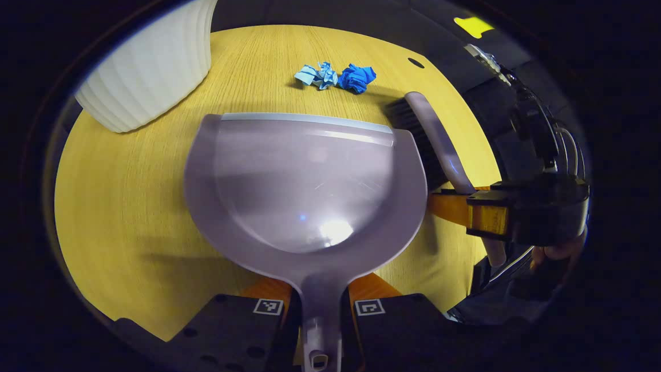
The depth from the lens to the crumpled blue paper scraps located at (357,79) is 0.205 m.
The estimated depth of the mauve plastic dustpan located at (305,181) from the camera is 0.165 m.
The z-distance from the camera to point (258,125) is 0.159 m.
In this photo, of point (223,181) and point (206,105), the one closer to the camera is point (223,181).
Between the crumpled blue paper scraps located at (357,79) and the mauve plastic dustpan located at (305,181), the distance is 0.173 m.
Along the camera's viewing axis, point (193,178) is 0.119 m out.
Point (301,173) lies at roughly 0.166 m from the camera.
